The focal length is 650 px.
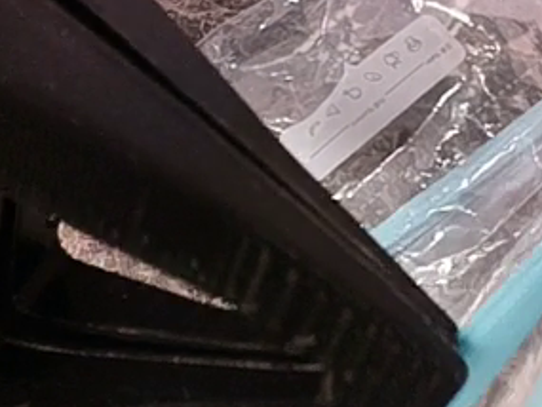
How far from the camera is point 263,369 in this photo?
79 millimetres

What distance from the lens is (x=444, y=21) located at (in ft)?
0.97

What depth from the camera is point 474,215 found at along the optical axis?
252 mm

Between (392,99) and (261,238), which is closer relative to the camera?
(261,238)

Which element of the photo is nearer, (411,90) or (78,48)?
(78,48)

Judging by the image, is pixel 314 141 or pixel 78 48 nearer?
pixel 78 48

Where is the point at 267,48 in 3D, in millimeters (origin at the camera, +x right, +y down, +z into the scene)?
(-2, -80, 329)

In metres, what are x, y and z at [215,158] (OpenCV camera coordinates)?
(-0.005, -0.004, 0.062)

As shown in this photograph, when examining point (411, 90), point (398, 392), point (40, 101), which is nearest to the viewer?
point (40, 101)

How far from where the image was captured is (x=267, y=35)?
334 millimetres

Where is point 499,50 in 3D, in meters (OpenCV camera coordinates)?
(0.102, -0.071, 0.278)

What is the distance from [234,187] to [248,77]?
0.27m

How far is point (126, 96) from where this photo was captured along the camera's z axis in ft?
0.19

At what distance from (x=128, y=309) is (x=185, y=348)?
0.01m

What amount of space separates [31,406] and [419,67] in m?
0.25

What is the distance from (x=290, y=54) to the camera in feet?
1.06

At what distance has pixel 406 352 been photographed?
70mm

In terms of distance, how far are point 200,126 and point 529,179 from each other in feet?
0.71

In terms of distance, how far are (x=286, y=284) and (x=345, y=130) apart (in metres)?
0.23

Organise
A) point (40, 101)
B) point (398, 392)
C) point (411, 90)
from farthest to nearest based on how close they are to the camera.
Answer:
point (411, 90), point (398, 392), point (40, 101)

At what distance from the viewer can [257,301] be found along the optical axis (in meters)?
0.07

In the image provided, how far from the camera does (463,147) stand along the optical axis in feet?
0.87
